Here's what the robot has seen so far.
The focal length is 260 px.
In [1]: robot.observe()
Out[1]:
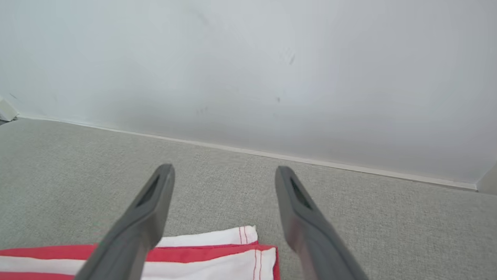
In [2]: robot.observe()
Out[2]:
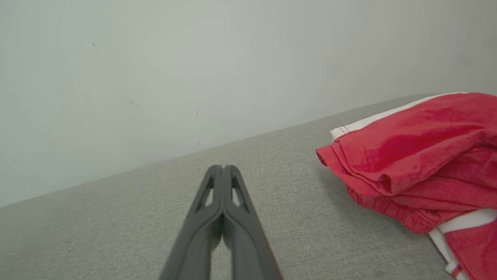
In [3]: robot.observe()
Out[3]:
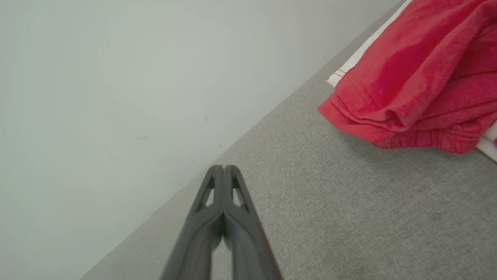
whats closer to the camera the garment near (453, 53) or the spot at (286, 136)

The garment near (453, 53)

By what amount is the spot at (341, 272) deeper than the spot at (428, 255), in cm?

2.5 cm

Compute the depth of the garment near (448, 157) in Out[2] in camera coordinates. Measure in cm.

18.5 cm

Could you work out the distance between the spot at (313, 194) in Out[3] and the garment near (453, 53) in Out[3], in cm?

13.9 cm

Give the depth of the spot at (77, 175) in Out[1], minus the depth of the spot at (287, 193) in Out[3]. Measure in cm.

8.5 cm

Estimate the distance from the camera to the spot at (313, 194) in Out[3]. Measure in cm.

23.0 cm

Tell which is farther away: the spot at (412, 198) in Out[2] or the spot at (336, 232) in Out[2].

The spot at (336, 232) in Out[2]

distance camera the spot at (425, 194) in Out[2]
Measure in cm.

19.3 cm

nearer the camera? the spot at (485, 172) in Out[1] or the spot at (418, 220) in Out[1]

The spot at (418, 220) in Out[1]

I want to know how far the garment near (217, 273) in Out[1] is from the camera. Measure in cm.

22.3 cm

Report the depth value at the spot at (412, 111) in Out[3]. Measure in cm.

14.5 cm

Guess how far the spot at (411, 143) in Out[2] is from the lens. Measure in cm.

22.7 cm

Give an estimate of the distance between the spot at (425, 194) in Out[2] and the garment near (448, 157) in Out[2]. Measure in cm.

2.9 cm

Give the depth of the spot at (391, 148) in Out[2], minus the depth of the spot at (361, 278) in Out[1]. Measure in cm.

16.1 cm

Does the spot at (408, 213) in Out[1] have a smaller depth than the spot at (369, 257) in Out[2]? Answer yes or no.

No

